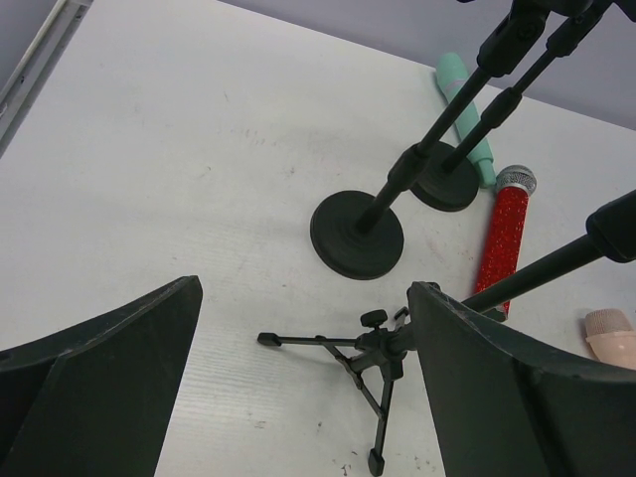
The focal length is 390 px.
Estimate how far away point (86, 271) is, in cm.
35.0
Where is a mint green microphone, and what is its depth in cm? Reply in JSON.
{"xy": [451, 72], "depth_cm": 59.3}
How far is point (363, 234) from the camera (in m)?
0.43
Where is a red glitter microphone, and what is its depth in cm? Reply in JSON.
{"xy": [515, 179], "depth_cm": 50.8}
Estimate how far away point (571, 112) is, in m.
0.70
